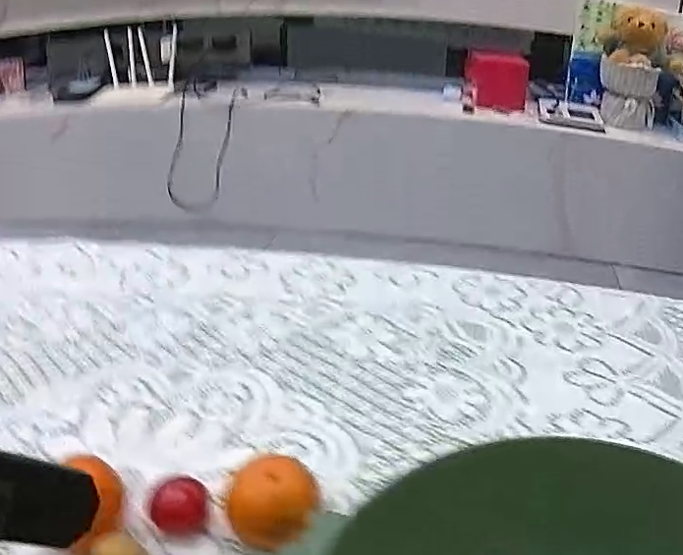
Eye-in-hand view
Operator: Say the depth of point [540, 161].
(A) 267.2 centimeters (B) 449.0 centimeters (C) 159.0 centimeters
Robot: (C)
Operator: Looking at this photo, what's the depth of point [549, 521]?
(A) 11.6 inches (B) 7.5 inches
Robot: (A)
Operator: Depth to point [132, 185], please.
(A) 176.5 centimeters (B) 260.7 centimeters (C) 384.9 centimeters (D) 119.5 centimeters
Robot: (A)
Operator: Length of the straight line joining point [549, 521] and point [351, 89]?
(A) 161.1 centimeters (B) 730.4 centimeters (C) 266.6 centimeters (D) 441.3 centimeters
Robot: (A)
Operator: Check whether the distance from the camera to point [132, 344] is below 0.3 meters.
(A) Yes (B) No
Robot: (B)
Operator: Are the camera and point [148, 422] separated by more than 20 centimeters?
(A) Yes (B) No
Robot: (A)
